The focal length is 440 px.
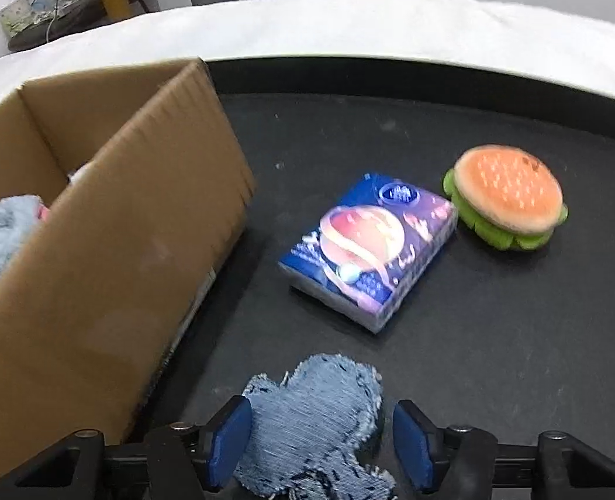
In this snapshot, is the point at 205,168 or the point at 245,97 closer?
the point at 205,168

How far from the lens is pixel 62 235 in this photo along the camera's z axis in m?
0.120

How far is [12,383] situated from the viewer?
0.342 feet

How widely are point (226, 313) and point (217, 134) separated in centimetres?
8.5

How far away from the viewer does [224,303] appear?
0.692 feet

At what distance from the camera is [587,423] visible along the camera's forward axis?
0.143 metres

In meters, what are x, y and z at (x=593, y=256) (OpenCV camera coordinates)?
(0.150, -0.001, 0.195)

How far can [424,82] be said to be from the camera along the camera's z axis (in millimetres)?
287

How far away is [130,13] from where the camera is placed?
1.131 meters

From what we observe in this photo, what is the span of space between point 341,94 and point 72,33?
141.8 cm

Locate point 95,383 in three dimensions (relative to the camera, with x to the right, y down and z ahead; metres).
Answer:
(-0.075, 0.045, 0.136)

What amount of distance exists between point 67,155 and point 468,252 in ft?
0.824

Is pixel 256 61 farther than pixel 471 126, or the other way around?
pixel 256 61

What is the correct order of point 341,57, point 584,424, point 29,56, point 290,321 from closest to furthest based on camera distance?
1. point 584,424
2. point 290,321
3. point 341,57
4. point 29,56

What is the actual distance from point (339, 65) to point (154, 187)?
0.667 ft

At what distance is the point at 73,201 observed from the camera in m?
0.123

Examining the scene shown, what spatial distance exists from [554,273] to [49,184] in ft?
1.030

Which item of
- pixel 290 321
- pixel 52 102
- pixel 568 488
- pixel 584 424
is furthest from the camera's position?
pixel 52 102

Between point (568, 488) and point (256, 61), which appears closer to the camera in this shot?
point (568, 488)

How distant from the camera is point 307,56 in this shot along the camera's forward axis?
308mm

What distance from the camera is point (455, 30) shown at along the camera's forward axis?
434 mm

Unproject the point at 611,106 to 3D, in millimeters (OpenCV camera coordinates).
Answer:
(204, -105, 234)

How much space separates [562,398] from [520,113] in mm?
202
